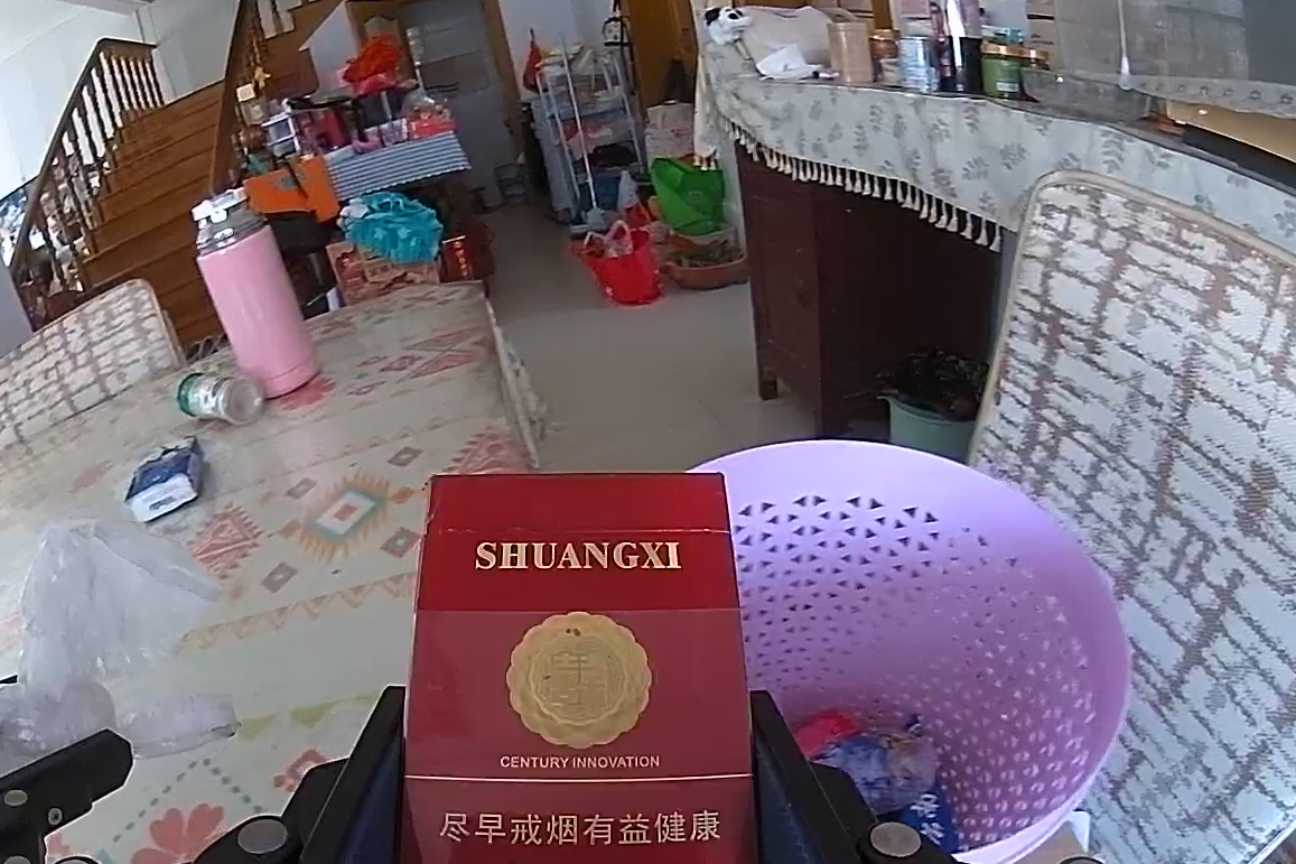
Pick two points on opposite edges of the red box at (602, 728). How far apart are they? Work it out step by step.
True size ≈ 5.3 cm
Edge pixels: (407, 730), (748, 728)
Size in pixels = √((748 - 407)² + (730 - 728)²) = 341 px
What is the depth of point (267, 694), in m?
0.28
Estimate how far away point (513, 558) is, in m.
0.12
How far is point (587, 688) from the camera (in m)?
0.10
